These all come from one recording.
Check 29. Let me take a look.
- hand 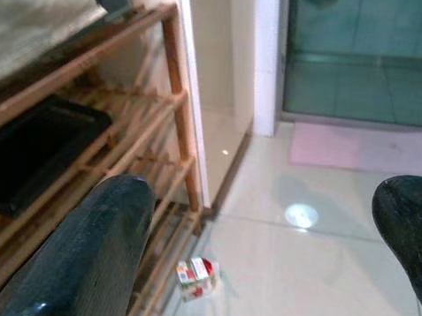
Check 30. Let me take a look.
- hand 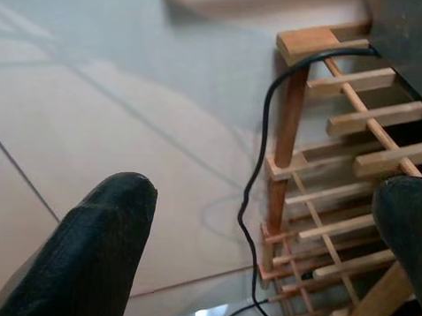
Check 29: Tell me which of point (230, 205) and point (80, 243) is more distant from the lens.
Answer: point (230, 205)
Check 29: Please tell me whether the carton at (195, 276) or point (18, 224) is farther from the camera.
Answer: carton at (195, 276)
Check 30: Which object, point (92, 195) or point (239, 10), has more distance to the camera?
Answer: point (239, 10)
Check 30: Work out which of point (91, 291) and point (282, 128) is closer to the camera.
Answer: point (91, 291)
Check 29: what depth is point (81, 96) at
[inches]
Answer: 31.5
